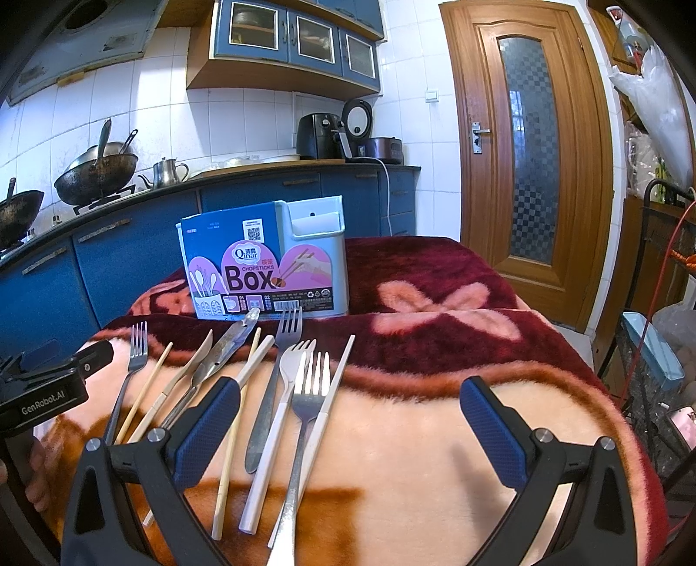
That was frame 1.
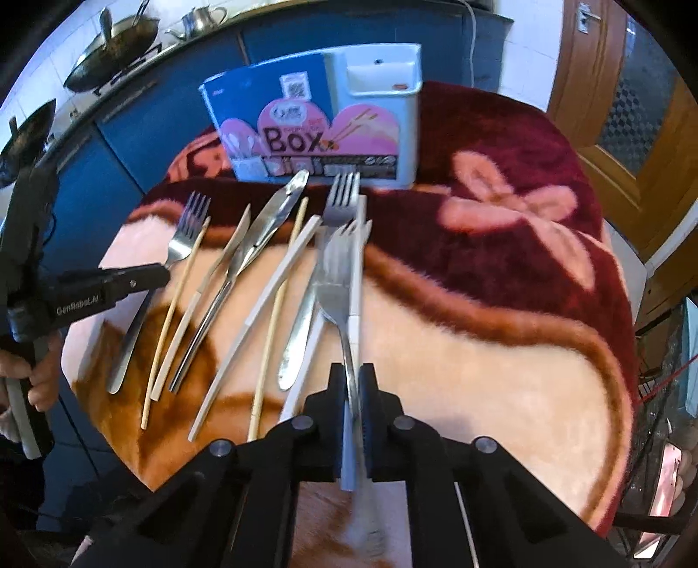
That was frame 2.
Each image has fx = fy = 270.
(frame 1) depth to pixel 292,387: 175 mm
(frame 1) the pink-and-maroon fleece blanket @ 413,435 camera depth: 134 mm
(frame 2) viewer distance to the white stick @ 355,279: 163 mm
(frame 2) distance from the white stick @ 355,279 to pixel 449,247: 68 mm
